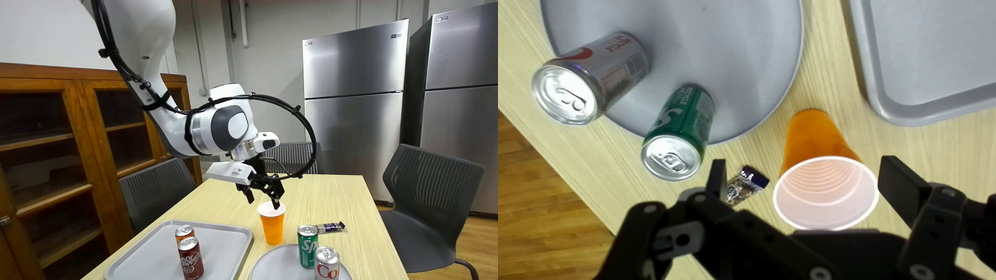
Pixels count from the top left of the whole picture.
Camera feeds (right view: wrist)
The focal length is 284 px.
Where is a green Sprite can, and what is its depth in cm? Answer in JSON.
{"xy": [688, 116], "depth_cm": 27.0}
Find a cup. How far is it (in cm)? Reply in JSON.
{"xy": [815, 132], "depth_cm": 28.9}
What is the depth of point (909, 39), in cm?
28.7
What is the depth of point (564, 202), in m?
1.509
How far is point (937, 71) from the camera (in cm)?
30.3
